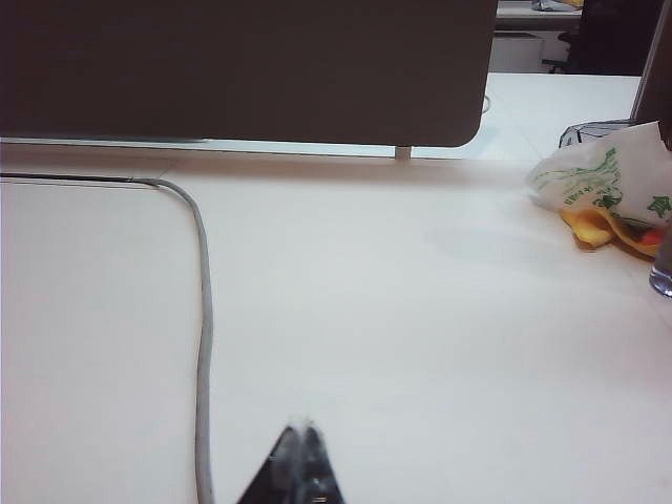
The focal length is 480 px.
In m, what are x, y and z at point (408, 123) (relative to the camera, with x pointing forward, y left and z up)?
(0.656, -0.092, 0.175)

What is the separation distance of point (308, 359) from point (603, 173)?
1.153 ft

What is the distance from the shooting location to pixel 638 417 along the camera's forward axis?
29.2 cm

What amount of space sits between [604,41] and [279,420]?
3.012m

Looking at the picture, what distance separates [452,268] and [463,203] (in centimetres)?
15.1

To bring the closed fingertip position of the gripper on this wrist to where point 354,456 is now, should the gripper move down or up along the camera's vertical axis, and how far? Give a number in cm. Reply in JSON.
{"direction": "down", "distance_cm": 7.7}

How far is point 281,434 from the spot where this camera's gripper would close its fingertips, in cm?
19.8

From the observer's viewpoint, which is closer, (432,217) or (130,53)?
(432,217)

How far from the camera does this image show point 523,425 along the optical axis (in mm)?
286

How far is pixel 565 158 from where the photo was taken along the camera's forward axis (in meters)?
0.513

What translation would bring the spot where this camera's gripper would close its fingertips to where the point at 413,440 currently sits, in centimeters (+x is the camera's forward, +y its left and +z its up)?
(18.0, -5.0, -7.2)

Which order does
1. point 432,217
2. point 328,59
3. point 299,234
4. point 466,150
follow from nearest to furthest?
point 299,234 → point 432,217 → point 328,59 → point 466,150

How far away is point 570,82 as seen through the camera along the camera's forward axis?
122.5 centimetres

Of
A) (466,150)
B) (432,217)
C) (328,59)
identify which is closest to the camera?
(432,217)

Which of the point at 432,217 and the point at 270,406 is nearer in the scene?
the point at 270,406

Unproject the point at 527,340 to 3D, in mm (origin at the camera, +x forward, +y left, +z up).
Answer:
(354, -137, -67)

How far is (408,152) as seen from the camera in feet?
2.282

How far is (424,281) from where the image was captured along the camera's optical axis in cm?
42.1

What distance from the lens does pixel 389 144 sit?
0.677m

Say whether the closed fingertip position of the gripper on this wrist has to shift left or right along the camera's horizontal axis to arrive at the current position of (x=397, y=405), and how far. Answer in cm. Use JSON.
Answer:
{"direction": "right", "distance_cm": 4.3}

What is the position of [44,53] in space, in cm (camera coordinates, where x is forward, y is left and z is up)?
(66.6, 41.4, 27.5)

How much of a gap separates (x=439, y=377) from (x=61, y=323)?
0.932ft

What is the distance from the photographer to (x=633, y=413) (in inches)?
11.59

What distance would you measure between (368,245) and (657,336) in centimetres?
25.1

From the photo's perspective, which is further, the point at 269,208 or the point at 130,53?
the point at 130,53

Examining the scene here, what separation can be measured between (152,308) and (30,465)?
0.475ft

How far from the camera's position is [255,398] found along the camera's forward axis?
303 mm
